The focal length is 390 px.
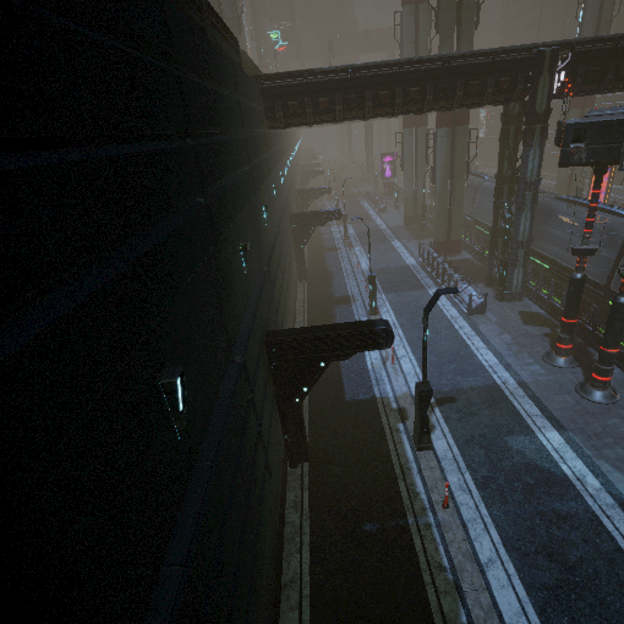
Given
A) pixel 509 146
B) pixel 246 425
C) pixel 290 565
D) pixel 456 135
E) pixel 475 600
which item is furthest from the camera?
pixel 456 135

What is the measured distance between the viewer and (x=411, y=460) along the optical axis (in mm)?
12597

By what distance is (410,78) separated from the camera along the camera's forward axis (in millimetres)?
17285

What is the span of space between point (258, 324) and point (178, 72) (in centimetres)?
580

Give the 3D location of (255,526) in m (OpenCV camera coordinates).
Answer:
(-1.09, 4.13, 7.33)

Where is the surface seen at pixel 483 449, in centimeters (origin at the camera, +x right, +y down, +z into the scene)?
(573, 460, 1261)

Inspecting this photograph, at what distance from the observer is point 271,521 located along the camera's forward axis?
992cm

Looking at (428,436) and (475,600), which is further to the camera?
(428,436)

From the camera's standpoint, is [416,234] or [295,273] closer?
[295,273]

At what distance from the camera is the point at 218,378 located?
22.7ft

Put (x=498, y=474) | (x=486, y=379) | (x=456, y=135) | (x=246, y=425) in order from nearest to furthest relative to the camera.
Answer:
(x=246, y=425) → (x=498, y=474) → (x=486, y=379) → (x=456, y=135)

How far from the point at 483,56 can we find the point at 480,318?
40.8 ft

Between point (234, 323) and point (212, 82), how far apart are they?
5274 millimetres

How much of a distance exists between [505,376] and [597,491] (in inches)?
232

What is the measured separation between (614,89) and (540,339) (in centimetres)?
1205

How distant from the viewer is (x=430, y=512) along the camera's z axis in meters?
10.8

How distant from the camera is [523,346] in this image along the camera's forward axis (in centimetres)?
1793

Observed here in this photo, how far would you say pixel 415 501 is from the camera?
36.6 feet

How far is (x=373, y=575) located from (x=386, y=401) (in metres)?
6.93

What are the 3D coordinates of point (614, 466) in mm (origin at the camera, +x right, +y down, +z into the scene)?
(9221, 4727, 11359)

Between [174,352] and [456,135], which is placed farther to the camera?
[456,135]

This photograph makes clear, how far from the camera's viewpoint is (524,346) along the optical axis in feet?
58.8

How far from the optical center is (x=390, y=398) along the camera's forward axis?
15.7 m
